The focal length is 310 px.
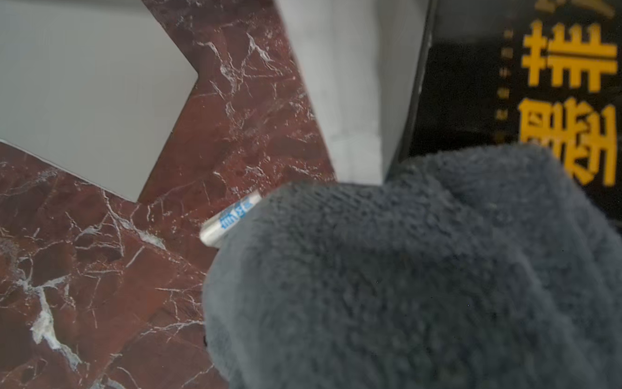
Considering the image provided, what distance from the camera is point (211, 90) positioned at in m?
0.341

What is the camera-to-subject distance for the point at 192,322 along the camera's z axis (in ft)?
0.868

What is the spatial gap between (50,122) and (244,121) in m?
0.155

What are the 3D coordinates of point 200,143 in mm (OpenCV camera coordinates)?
(-114, -51, 320)

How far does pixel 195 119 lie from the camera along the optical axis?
13.07 inches

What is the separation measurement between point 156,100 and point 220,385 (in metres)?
0.244

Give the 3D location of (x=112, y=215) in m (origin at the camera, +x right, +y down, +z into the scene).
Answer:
(-0.197, 0.018, 0.315)

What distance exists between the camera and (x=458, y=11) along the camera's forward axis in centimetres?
11.9

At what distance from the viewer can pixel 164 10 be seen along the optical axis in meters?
0.409

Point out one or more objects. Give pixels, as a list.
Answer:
- dark grey cloth [428, 292]

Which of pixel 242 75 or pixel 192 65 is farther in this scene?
pixel 192 65

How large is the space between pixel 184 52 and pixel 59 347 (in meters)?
0.303

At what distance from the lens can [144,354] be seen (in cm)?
26.5

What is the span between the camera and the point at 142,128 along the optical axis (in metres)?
0.303

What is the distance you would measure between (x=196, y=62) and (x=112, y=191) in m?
0.166

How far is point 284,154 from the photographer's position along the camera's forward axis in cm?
29.4

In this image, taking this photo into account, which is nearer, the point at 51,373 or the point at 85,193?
the point at 51,373

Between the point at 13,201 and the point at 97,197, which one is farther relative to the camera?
the point at 13,201
